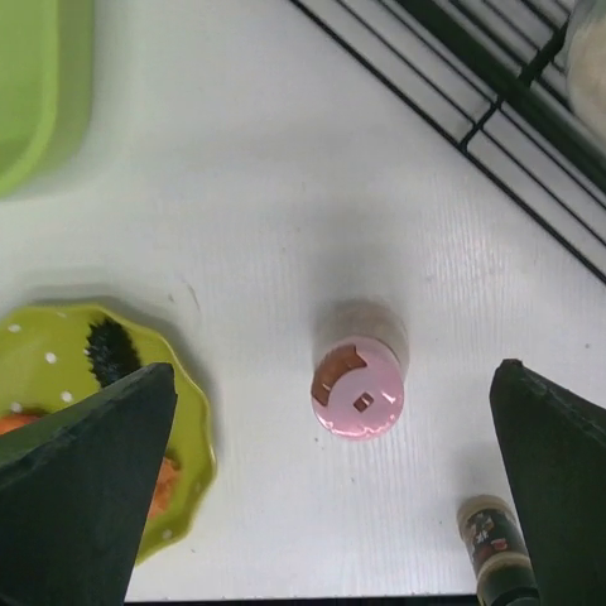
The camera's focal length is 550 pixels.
- Suppose the camera were aimed squarely at the pink-capped jar. Which way, left or right, should it pan to center the small spice bottle at (x=491, y=535)?
- right
- Would a right-to-left scan of this photo reach the pink-capped jar before the small spice bottle at (x=491, y=535)?
- no
